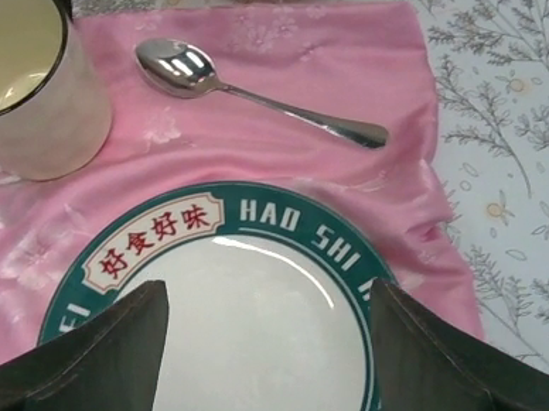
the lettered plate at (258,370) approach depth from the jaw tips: 5.0 centimeters.
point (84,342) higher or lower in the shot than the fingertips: Lower.
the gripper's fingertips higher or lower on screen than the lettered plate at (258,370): Higher.
